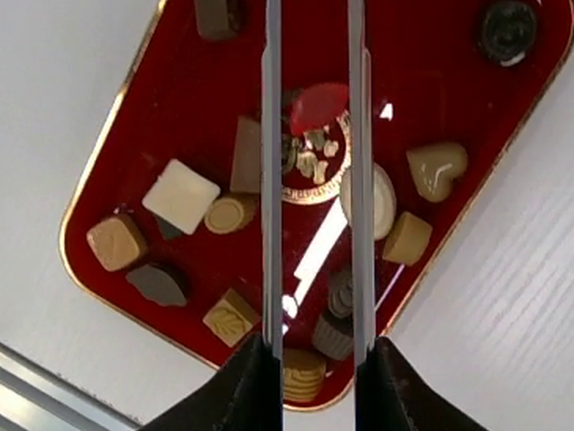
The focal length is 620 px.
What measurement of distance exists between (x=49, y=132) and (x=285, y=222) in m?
0.131

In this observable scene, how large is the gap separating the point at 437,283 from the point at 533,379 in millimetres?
72

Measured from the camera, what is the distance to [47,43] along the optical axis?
0.322 metres

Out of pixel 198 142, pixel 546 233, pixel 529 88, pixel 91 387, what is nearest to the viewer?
pixel 529 88

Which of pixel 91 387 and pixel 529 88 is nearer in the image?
pixel 529 88

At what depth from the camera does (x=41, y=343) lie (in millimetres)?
356

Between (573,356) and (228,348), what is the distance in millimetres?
177

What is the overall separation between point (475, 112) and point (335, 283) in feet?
0.342

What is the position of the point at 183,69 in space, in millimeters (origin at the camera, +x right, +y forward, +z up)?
(-49, 308, 69)

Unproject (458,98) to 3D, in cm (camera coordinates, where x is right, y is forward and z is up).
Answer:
(7.9, 28.5, 5.4)

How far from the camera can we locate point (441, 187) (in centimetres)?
28.5

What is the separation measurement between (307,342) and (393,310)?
53 mm

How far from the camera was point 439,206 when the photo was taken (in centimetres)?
29.1

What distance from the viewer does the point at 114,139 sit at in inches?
12.18

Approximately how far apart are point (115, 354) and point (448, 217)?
0.655 feet

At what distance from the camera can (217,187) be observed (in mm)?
302

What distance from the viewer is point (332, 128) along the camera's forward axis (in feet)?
0.978

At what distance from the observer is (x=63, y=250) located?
0.319 metres

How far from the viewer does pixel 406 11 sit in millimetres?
284

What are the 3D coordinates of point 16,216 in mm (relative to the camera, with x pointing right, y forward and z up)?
(-146, 344, -1)

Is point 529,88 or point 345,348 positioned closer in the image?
point 529,88

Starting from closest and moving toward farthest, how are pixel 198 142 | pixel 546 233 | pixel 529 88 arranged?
pixel 529 88 → pixel 546 233 → pixel 198 142

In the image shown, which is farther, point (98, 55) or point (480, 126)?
point (98, 55)
